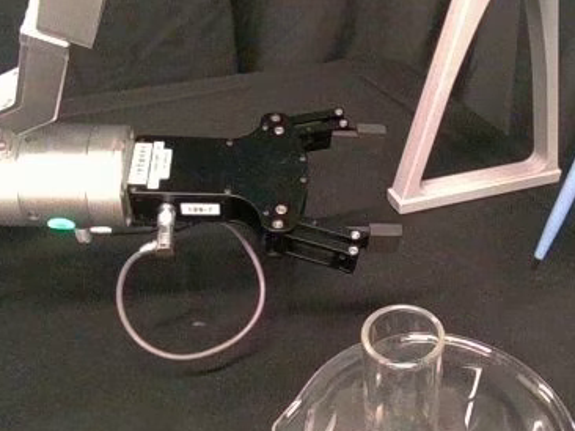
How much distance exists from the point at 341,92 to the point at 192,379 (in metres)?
0.446

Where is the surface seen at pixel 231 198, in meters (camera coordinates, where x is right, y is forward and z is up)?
(-0.030, 0.345, 0.009)

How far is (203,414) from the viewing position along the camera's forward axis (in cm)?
35.6

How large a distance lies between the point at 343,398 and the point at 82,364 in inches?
9.28

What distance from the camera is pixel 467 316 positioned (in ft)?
1.363

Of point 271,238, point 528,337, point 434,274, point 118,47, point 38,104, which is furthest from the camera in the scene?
point 118,47

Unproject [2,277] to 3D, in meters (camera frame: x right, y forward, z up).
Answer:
(-0.203, 0.465, -0.045)

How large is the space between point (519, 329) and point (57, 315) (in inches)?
12.18

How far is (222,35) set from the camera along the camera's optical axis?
0.745m

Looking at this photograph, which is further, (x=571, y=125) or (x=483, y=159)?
(x=571, y=125)

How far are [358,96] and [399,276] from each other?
12.67 inches

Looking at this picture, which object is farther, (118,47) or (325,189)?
(118,47)

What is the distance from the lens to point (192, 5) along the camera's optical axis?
0.714 meters

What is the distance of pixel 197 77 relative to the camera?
0.767 meters

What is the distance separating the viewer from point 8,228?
518 mm

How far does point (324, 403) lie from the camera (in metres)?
0.204

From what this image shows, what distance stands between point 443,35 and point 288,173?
0.193 m

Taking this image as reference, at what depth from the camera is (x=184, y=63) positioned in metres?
0.753

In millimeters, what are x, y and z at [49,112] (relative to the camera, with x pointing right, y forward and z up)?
(-109, 298, 48)

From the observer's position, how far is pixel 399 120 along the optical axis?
2.187 ft

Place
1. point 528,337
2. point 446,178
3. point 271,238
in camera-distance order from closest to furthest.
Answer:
point 271,238 < point 528,337 < point 446,178

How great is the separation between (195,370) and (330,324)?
0.092 m
